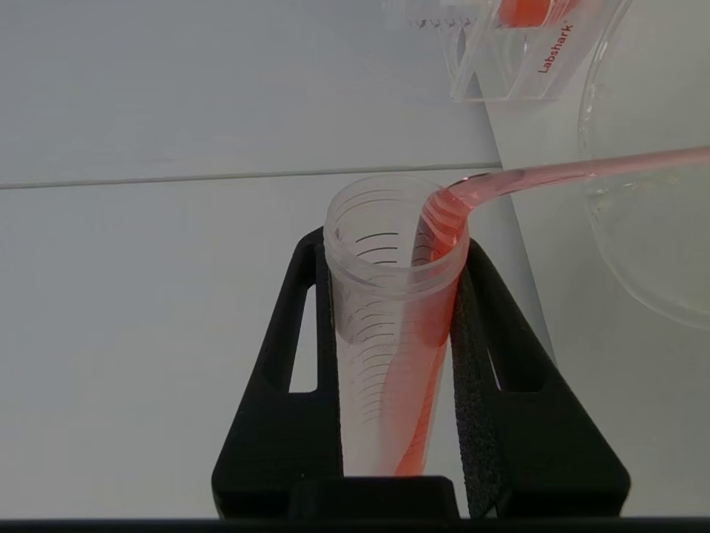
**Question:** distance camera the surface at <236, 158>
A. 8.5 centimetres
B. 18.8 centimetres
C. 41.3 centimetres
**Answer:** C. 41.3 centimetres

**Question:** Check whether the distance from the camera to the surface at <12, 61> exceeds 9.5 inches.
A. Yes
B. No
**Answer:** A. Yes

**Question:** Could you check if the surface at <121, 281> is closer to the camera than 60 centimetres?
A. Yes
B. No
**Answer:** A. Yes

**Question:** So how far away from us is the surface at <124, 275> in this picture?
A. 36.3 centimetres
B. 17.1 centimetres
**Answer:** A. 36.3 centimetres

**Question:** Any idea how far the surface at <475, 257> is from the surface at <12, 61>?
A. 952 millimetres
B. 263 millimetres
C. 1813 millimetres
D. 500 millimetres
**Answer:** D. 500 millimetres

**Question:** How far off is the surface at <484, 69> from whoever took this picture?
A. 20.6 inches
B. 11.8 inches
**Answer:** B. 11.8 inches

